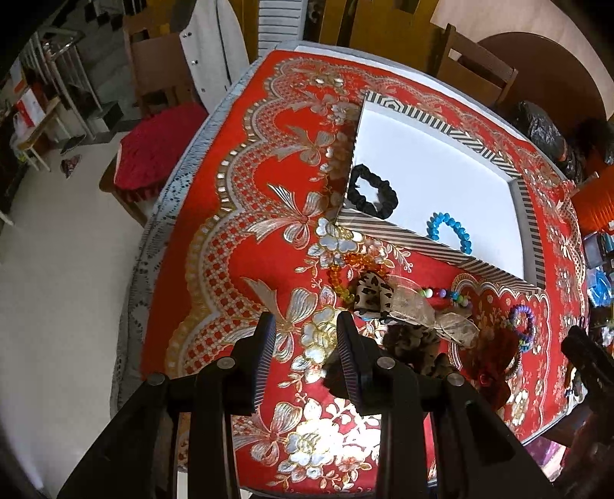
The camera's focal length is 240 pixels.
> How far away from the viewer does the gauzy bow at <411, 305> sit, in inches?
Approximately 7 in
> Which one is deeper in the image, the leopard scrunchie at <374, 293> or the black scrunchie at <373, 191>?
The black scrunchie
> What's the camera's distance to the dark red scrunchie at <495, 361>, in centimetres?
Approximately 18 cm
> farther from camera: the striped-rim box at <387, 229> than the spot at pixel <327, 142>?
No
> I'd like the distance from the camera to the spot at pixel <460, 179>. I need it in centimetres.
Approximately 29 cm
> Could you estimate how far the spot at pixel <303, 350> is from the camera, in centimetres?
Approximately 19 cm
